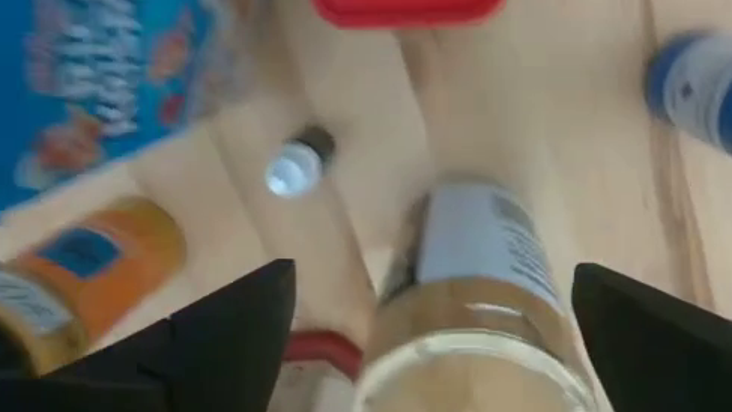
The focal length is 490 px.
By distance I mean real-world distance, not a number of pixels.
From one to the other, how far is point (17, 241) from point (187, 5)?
197mm

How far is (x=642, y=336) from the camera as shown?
78 millimetres

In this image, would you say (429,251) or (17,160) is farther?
(429,251)

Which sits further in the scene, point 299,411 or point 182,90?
point 299,411

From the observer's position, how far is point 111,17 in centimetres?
11.4

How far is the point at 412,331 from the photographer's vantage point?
112 millimetres

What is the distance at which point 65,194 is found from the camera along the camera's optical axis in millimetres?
247

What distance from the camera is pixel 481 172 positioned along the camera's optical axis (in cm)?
20.2

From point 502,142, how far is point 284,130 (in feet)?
0.303

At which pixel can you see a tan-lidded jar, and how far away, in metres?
[477,328], 0.106 metres

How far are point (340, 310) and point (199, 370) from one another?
0.177 meters

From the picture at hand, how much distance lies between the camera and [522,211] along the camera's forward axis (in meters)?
0.188

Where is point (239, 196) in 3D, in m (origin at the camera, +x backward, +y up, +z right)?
(-0.229, 0.005, -0.058)

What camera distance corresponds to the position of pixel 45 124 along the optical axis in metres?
0.108

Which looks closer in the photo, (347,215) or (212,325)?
(212,325)

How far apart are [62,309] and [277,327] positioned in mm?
116

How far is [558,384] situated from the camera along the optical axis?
0.107 meters

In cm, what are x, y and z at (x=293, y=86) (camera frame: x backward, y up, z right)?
(-20.4, 5.0, -3.0)
